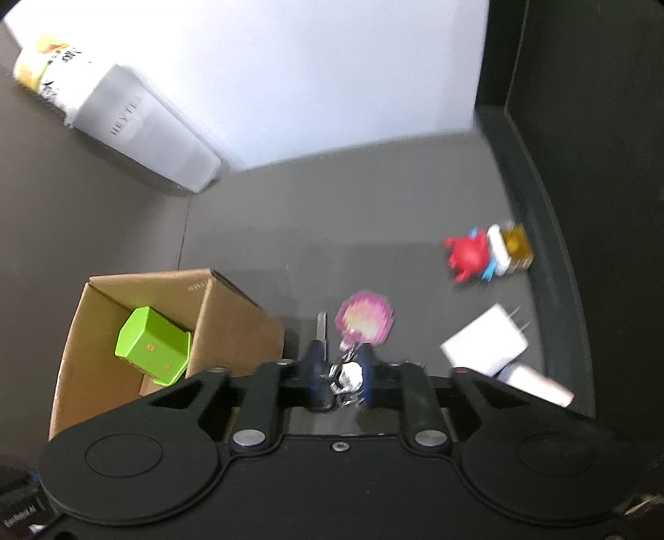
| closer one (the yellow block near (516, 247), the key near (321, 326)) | yellow block |
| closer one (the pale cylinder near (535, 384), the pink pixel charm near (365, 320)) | pale cylinder |
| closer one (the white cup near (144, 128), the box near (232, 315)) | box |
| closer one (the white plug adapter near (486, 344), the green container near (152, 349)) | white plug adapter |
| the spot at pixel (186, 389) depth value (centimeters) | 7 |
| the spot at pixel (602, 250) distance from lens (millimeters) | 138 |
